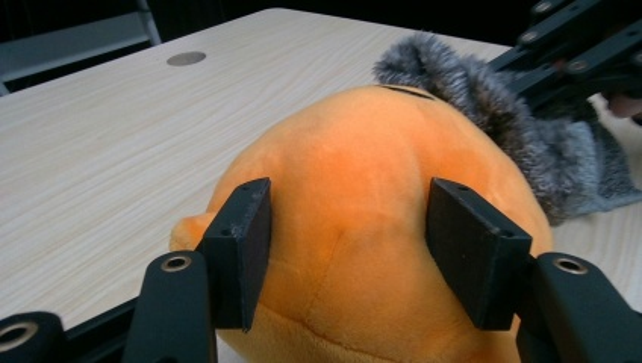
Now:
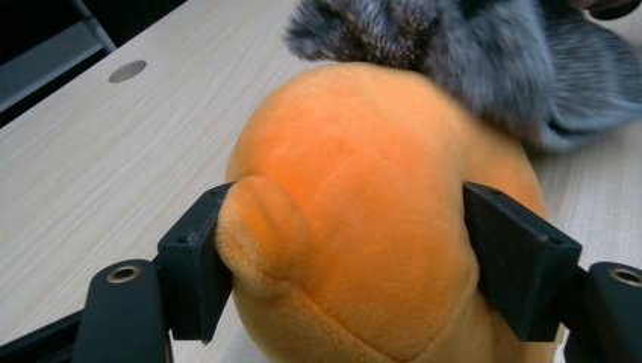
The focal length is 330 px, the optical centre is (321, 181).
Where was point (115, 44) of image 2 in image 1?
[161, 38]
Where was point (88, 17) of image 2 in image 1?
[145, 10]
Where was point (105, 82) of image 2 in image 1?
[162, 63]
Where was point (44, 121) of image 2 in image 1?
[96, 83]
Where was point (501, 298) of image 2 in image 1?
on the gripper
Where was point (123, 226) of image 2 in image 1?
[158, 195]
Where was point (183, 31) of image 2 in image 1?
[246, 36]
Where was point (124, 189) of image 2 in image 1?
[166, 161]
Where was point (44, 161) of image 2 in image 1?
[89, 118]
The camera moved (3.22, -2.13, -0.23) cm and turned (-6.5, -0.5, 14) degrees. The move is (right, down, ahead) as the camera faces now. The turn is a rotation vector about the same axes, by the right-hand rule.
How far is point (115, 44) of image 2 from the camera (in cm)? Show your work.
Same point in image 1: (161, 38)
Lens distortion: small
Without the rotation = (161, 38) rotated by (6.5, 0.5, -14) degrees = (121, 38)
Shift in x = 121 − 115 = 6 px, too small to triangulate
Estimated depth ≈ 177.6 cm
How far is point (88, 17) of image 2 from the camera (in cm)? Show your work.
Same point in image 1: (145, 10)
Lens distortion: small
Without the rotation = (145, 10) rotated by (6.5, 0.5, -14) degrees = (95, 12)
Shift in x = 95 − 88 = 7 px, too small to triangulate
Estimated depth ≈ 164.8 cm
